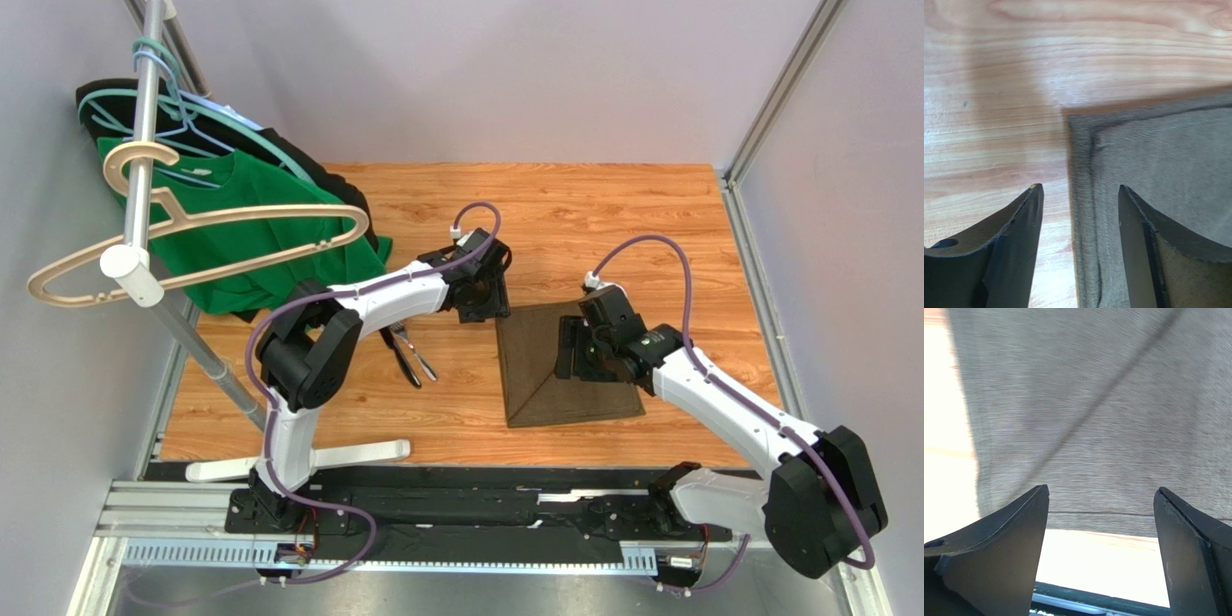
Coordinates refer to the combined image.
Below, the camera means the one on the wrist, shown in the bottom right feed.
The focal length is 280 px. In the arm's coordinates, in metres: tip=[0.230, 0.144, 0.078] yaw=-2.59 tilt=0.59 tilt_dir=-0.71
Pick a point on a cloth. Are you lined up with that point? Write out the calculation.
Cloth: at (1138, 417)
Going straight down, the gripper lands at: (1117, 457)
Error right in the image ≈ 0.014 m
Error up in the image ≈ 0.031 m
Image right, in the arm's axes = (cos(yaw), sin(yaw)) = (cos(-2.59), sin(-2.59)) = (-0.852, -0.524)
Image up, in the arm's axes = (-sin(yaw), cos(yaw)) = (0.524, -0.852)
Move = error right × image right + error up × image up = 0.014 × (-0.852, -0.524) + 0.031 × (0.524, -0.852) = (0.004, -0.034) m
Target = tip + move = (0.230, 0.144) + (0.004, -0.034) = (0.234, 0.110) m
Distance to move = √(0.004² + (-0.034)²) = 0.034 m
Lined up (within 0.02 m)? 0.034 ≥ 0.02, so no
